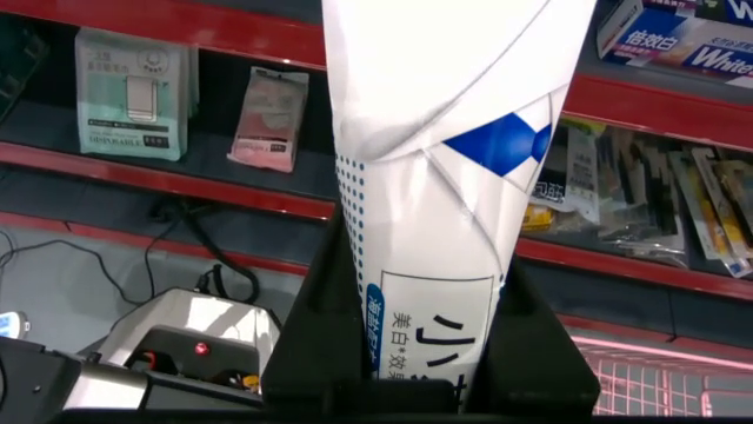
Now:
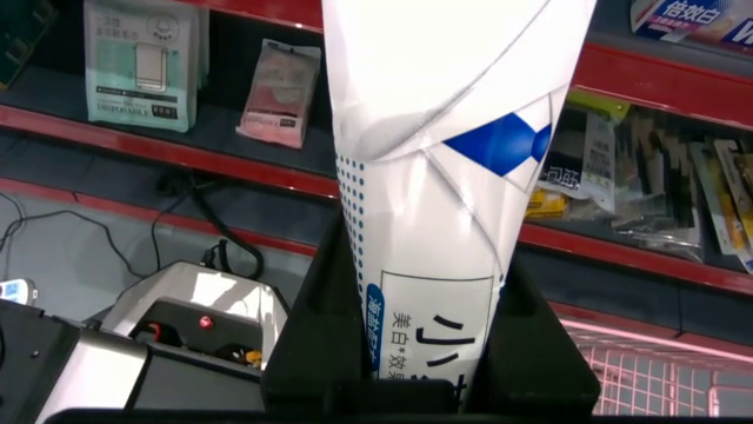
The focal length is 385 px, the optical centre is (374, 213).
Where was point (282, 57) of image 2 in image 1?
[271, 83]
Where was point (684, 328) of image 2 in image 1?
[677, 332]
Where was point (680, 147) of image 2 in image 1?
[660, 157]
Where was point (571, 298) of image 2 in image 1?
[565, 308]
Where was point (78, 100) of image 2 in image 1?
[70, 133]
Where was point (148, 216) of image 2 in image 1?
[142, 242]
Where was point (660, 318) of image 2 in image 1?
[654, 324]
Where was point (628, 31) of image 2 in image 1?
[596, 58]
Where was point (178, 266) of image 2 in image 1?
[172, 293]
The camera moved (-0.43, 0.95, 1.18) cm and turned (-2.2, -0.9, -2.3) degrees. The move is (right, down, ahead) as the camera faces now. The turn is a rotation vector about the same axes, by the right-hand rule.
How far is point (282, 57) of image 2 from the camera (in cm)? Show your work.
Same point in image 1: (271, 83)
Lens distortion: small
Corrected for the turn = (271, 83) rotated by (2.2, 0.9, 2.3) degrees = (282, 63)
Parallax in y = 63 − 57 = 6 px, too small to triangulate
Depth ≈ 75.5 cm
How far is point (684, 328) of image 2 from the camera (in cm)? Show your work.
Same point in image 1: (677, 332)
Lens distortion: small
Corrected for the turn = (677, 332) rotated by (2.2, 0.9, 2.3) degrees = (679, 329)
Parallax in x = 679 − 684 = -5 px, too small to triangulate
Depth ≈ 110.3 cm
